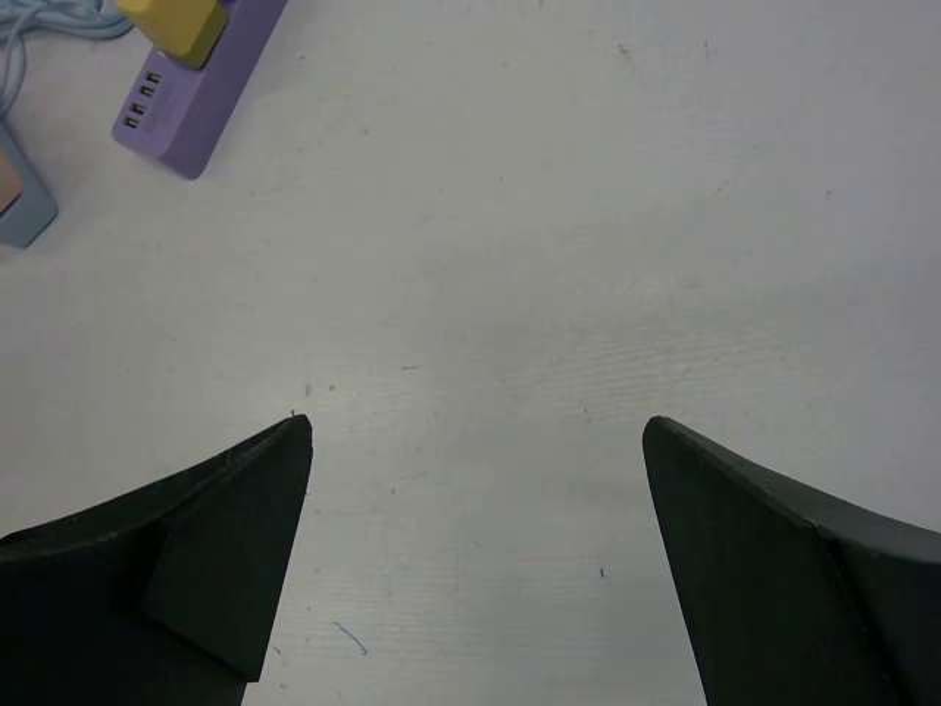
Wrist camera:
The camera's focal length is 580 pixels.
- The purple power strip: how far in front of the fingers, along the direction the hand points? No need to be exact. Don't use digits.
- Ten inches.
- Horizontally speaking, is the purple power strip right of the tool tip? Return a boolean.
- False
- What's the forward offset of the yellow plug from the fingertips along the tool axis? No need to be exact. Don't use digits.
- Eleven inches.
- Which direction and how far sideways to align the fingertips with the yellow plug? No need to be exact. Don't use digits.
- Seven inches to the left.
